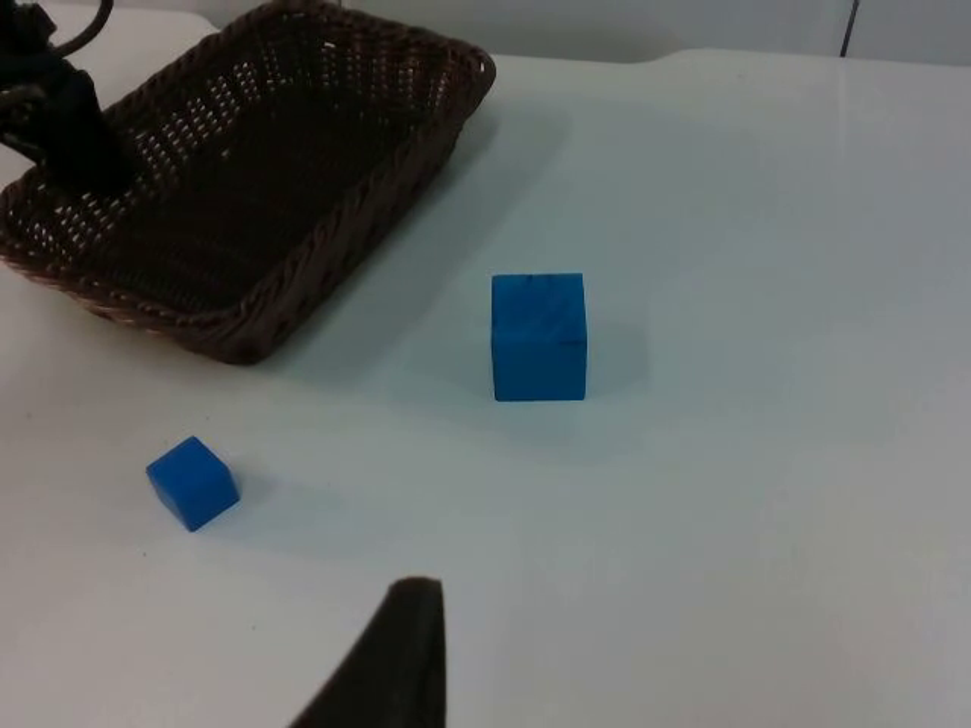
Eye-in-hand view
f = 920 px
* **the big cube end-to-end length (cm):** 7
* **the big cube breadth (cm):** 5
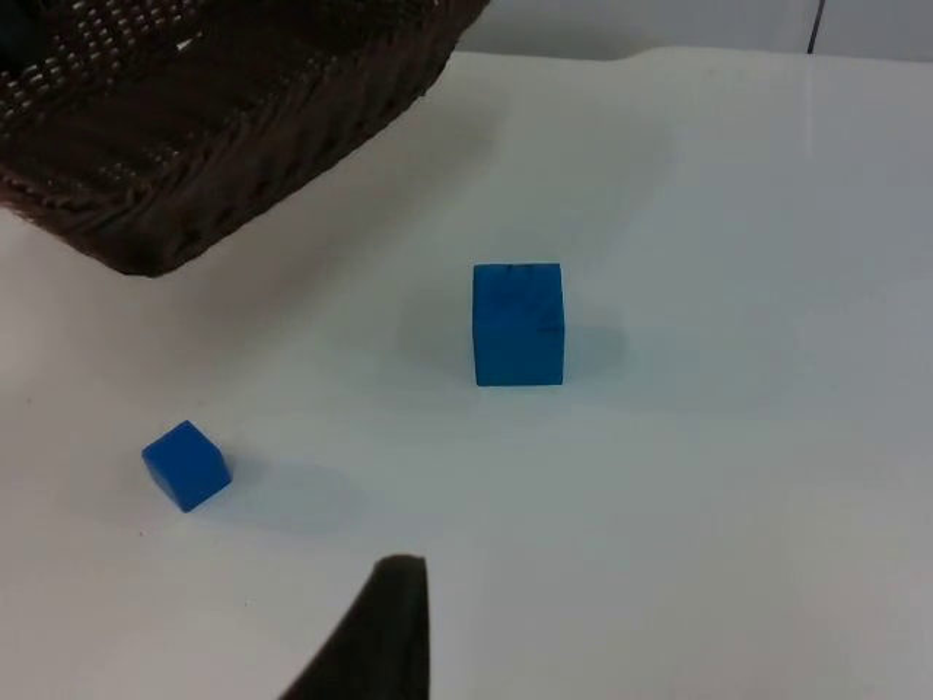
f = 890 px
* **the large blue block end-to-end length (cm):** 7
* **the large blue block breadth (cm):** 5
